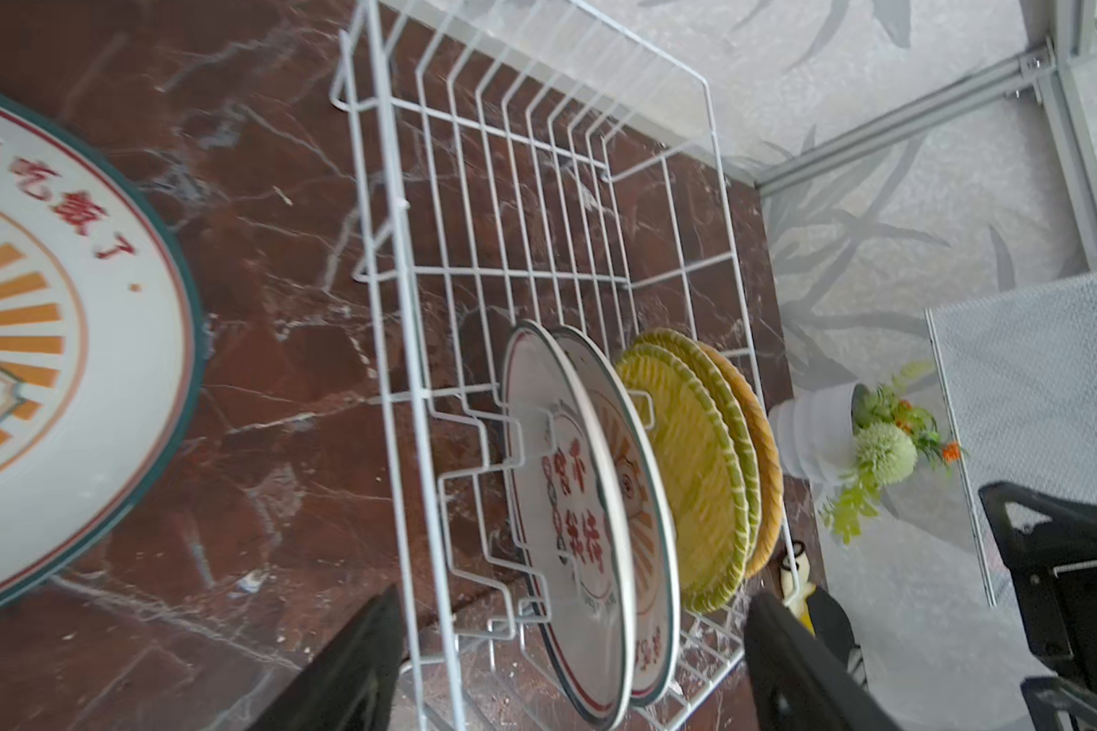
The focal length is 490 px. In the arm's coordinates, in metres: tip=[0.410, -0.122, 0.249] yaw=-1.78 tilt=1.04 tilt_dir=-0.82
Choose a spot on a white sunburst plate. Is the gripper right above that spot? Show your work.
White sunburst plate: at (37, 295)
Going straight down, the gripper lands at: (263, 554)
Gap right in the image ≈ -0.106 m
Gap up in the image ≈ 0.103 m
Image right, in the arm's axes = (cos(yaw), sin(yaw)) = (cos(-1.78), sin(-1.78)) = (-0.208, -0.978)
Image up, in the arm's axes = (-sin(yaw), cos(yaw)) = (0.978, -0.208)
Move = gap right × image right + gap up × image up = -0.106 × (-0.208, -0.978) + 0.103 × (0.978, -0.208) = (0.123, 0.082) m
Goal = tip + move = (0.410, -0.122) + (0.123, 0.082) = (0.533, -0.040) m
Distance to move = √(0.123² + 0.082²) = 0.148 m
Lined up (within 0.02 m)? 0.148 ≥ 0.02, so no
